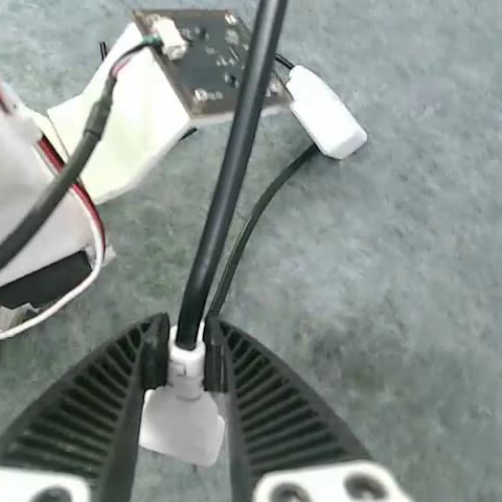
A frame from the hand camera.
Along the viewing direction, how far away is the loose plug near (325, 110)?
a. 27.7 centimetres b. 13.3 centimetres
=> a
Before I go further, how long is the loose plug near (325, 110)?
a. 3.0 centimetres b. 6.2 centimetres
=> b
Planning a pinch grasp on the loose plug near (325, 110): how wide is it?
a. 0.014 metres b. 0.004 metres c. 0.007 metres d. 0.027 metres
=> d
